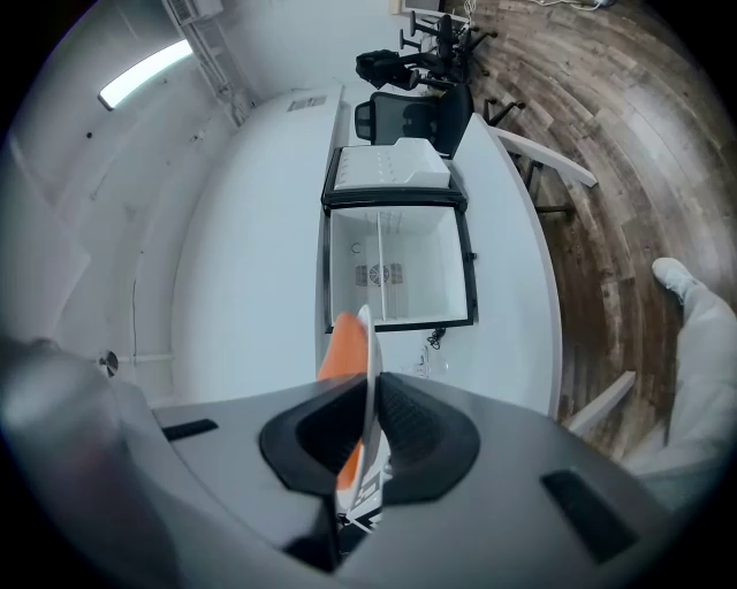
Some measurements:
[INFO] sensor-to-surface at (x=334, y=193) distance: 49.7 cm
[INFO] depth of the surface at (x=356, y=295): 72.6 cm
[INFO] closest to lens, the surface at (x=325, y=230) or the surface at (x=351, y=252): the surface at (x=325, y=230)
[INFO] sensor-to-surface at (x=479, y=301) distance: 50.0 cm
[INFO] the surface at (x=235, y=192) depth value: 137.6 cm
